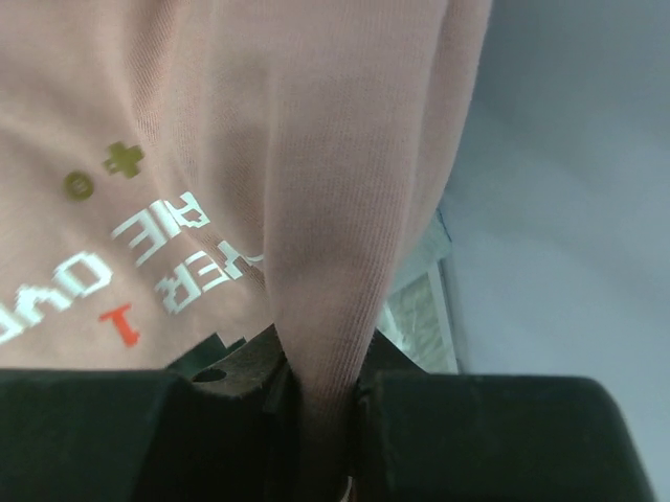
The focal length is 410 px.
Query: Checking: how far is the surface at x=437, y=339 from my camera right now? Use meters.
Result: 0.285 m
Query: The surface at x=595, y=43 is further than the surface at x=382, y=234 by how much? Use meters.
Result: 0.039 m
Query: If I'm looking through this camera, how far away is the surface at x=649, y=206? Use meters.
Result: 0.141 m
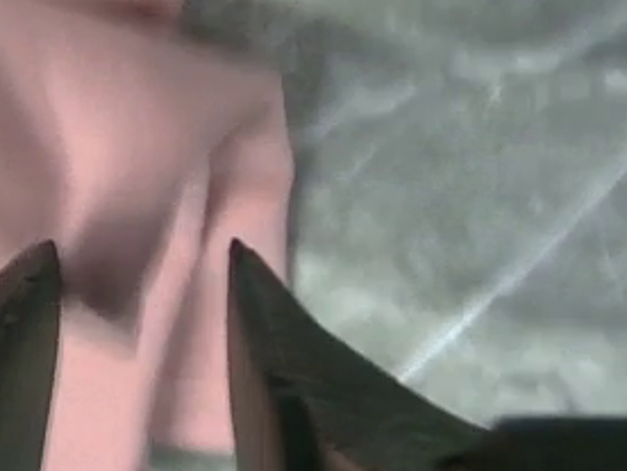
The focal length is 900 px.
Query: Checking: how far is the surface at x=584, y=171 from my camera right now? Use meters.
Result: 0.202 m
Query: If I'm looking through this camera, how far away is the surface at x=396, y=196? Use meters.
Result: 0.214 m
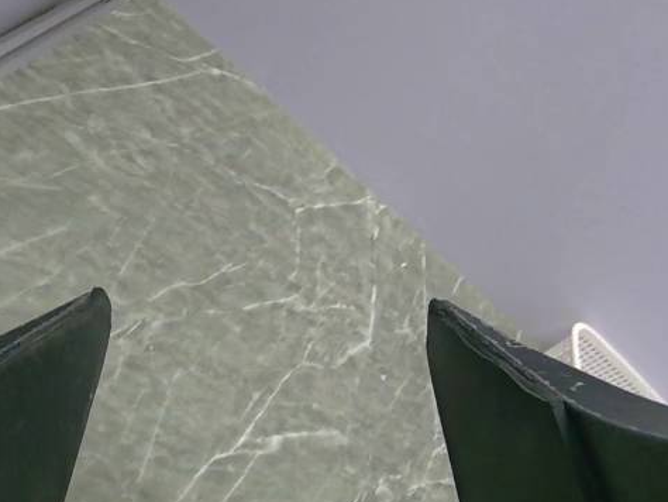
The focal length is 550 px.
Query: Checking: how far is the surface at x=134, y=16 from my camera right now? Use meters.
Result: 0.651 m
Query: If I'm looking through this camera, how far away is the surface at x=283, y=334? Use meters.
Result: 0.570 m
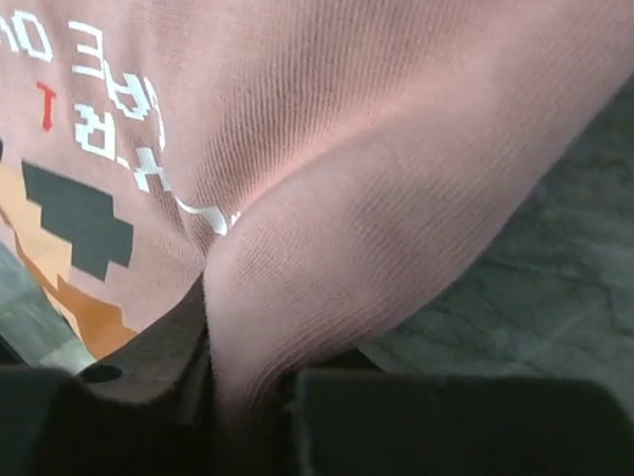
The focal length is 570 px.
Query: Checking: how far is the surface at x=443, y=55 from my camera right now? Use meters.
Result: 0.084 m
Query: If I'm looking through this camera, how far away is the surface at x=505, y=91? Use meters.
Result: 0.079 m
